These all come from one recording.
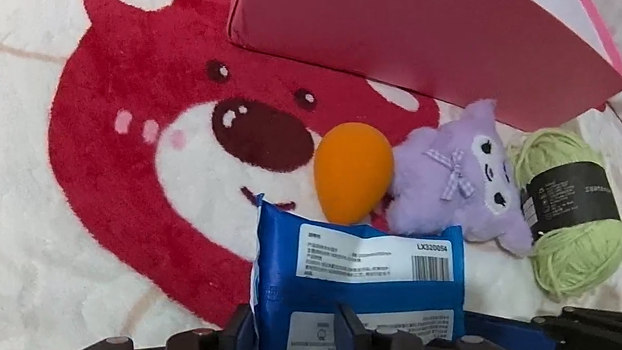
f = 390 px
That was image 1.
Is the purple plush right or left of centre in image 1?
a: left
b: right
b
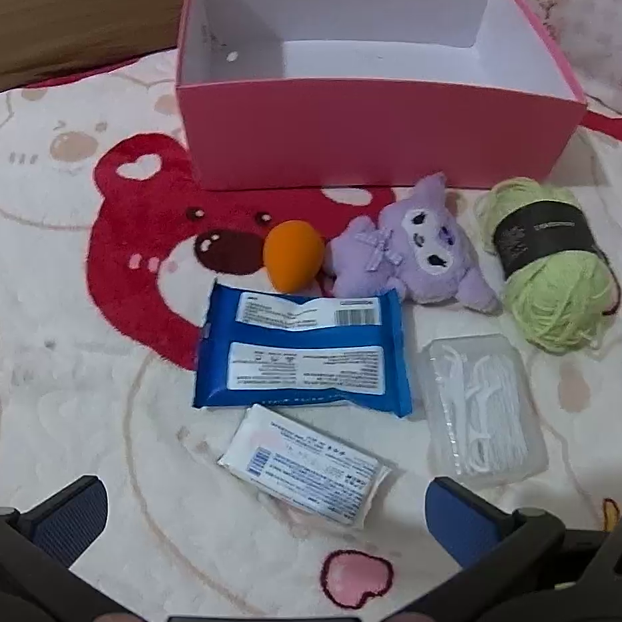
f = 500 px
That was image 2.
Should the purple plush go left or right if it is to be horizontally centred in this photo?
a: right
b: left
b
